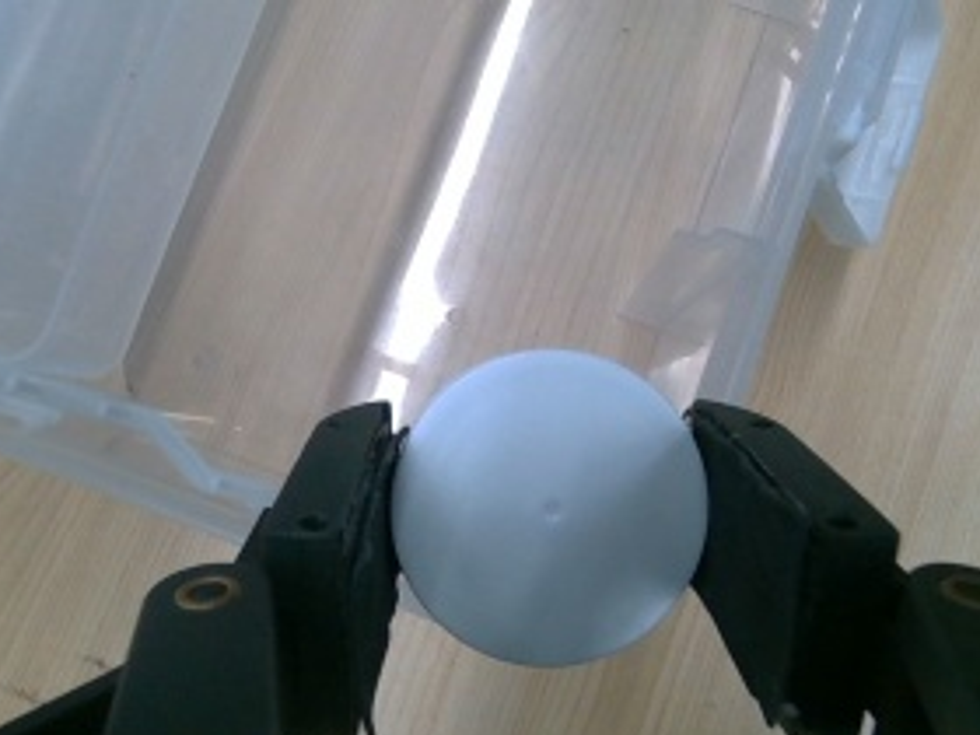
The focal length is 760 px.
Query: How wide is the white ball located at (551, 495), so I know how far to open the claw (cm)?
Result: 3.7 cm
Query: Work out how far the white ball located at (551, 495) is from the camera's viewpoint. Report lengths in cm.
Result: 8.8 cm
